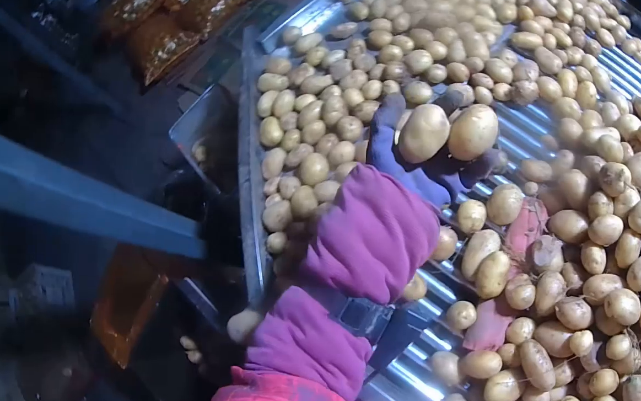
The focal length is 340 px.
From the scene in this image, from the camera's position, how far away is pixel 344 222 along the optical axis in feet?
0.958

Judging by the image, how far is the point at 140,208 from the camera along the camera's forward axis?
66.3cm

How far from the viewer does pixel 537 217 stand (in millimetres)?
406

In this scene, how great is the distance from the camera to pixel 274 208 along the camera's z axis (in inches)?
19.75

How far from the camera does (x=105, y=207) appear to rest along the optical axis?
59.1 cm

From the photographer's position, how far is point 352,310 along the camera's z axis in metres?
0.284

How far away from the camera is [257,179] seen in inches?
20.95

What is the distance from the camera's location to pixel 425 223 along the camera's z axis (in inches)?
11.47

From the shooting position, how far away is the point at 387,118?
0.300m

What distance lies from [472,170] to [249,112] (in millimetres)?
408

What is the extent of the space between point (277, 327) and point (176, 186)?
1344mm

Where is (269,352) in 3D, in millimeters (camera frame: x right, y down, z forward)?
(-47, 125, 265)

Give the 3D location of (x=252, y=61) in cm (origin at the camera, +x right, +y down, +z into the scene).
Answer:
(-14.6, -28.3, 64.3)

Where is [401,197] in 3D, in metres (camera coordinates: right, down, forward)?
(0.070, -0.003, 0.288)

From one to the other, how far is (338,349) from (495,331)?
23.0 cm
